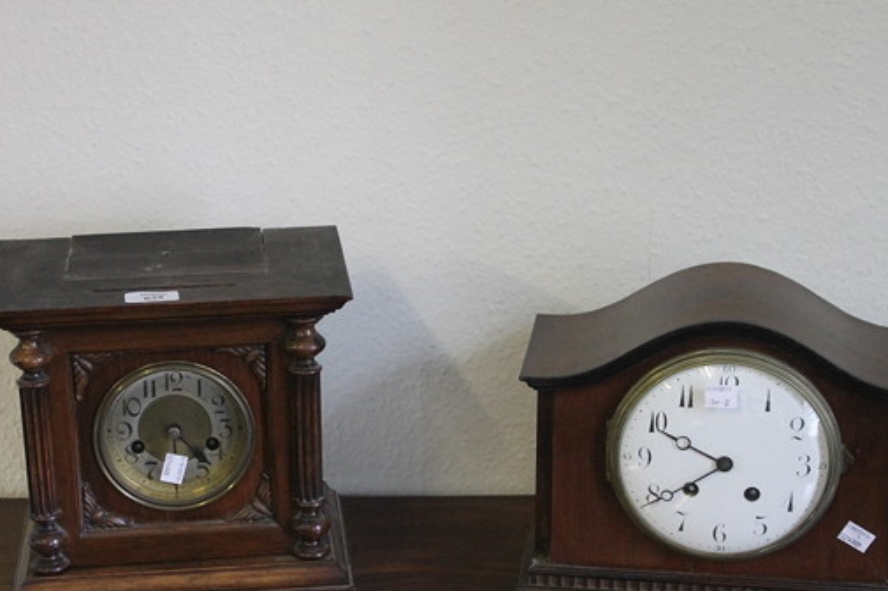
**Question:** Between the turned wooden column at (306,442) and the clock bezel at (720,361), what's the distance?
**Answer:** Around 0.31 meters

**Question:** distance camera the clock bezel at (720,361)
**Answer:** Around 1.75 meters

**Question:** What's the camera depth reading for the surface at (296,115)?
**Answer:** Around 1.93 meters

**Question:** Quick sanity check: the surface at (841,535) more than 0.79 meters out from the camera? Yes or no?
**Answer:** Yes

